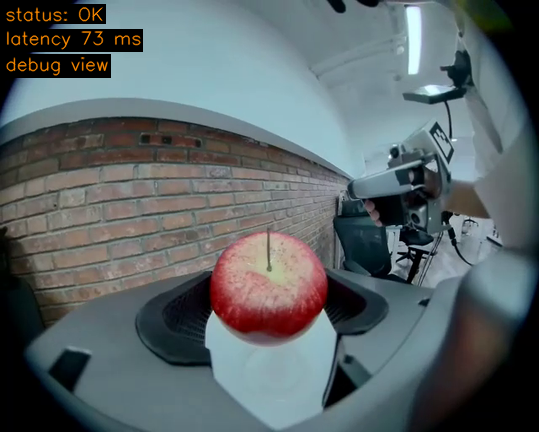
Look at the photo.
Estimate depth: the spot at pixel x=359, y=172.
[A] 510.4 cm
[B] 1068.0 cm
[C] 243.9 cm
[C]
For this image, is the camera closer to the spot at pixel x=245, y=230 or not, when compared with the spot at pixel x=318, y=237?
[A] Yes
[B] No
[A]
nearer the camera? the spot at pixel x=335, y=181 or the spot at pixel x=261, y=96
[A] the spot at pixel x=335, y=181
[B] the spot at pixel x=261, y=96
[B]
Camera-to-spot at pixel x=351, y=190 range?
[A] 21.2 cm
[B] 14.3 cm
[B]
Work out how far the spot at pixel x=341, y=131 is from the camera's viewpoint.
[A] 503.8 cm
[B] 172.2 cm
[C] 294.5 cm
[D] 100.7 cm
[B]
